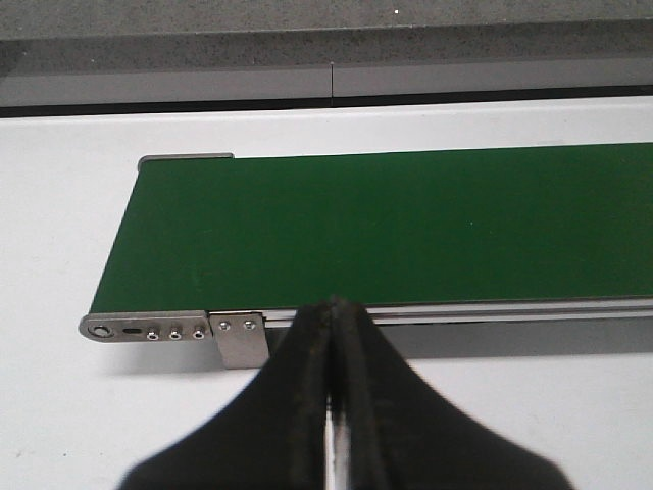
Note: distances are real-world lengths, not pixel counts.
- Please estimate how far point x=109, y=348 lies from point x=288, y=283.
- Estimated: 15.4 centimetres.
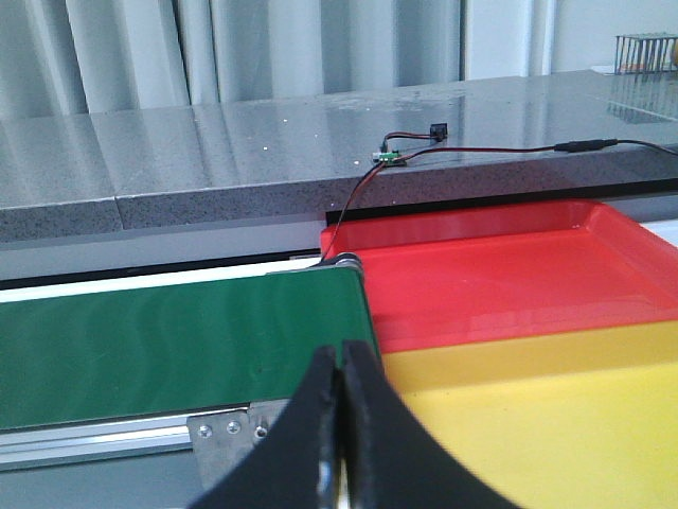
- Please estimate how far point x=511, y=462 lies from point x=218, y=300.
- Estimated: 22.5 centimetres.
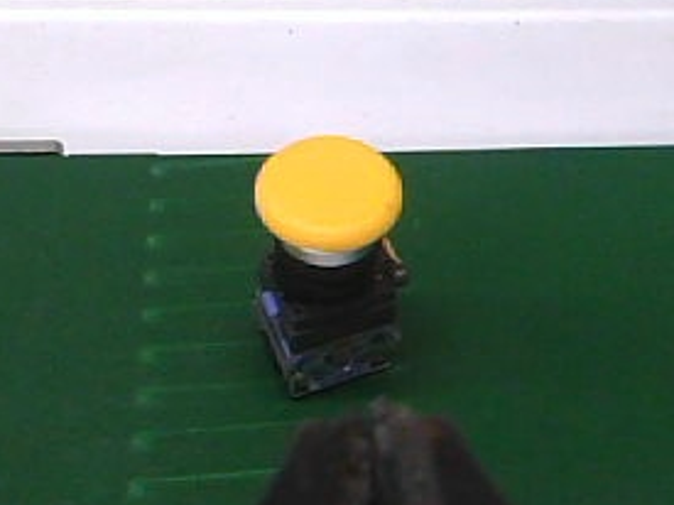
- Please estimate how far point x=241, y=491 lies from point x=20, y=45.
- Estimated: 28.9 centimetres.
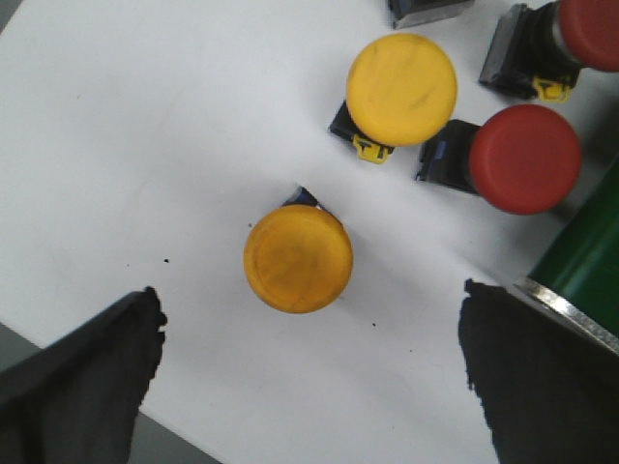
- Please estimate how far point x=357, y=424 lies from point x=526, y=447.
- Estimated: 17.4 centimetres.
